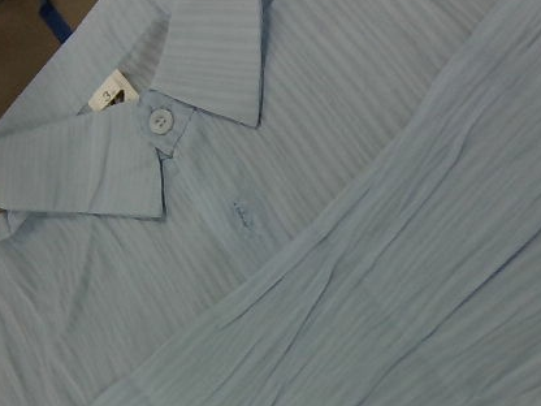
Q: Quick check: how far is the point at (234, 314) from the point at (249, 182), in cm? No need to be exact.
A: 6 cm
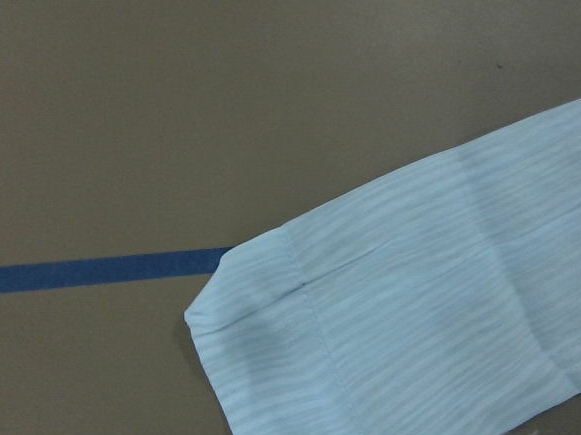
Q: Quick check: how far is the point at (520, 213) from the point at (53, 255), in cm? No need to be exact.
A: 20 cm
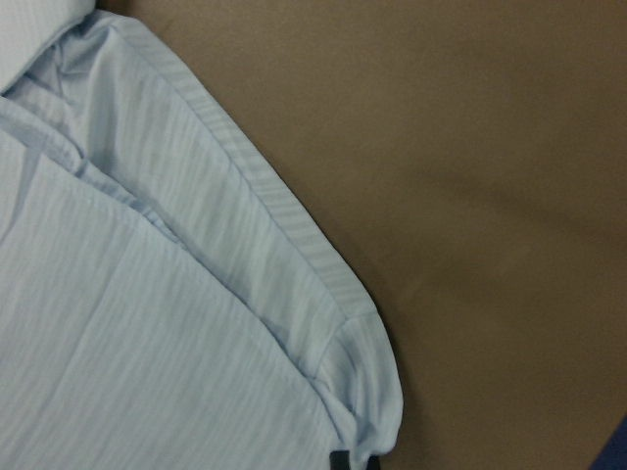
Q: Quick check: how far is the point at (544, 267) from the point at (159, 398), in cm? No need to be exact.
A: 18 cm
